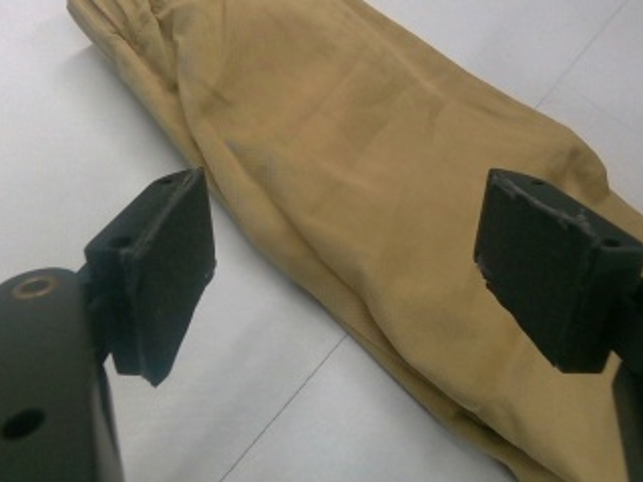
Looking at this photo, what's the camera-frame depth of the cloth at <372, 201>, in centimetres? approx. 16.8 cm
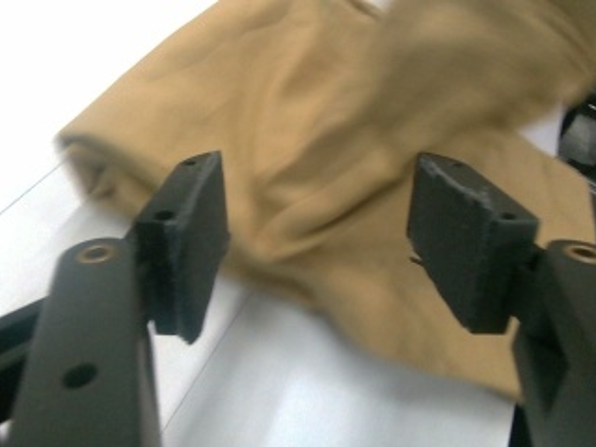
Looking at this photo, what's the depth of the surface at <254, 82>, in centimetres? approx. 17.9 cm
